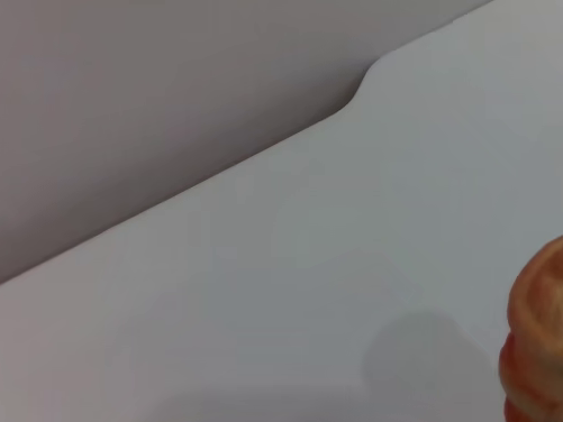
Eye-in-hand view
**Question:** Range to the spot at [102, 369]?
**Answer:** 0.317 m.

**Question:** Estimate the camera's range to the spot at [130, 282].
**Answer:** 0.347 m.

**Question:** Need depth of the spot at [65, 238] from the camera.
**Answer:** 0.386 m.

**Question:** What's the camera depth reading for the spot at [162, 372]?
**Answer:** 0.315 m.

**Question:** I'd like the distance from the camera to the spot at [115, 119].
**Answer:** 0.350 m.

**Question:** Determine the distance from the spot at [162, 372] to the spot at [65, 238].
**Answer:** 0.113 m.

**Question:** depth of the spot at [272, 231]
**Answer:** 0.366 m.

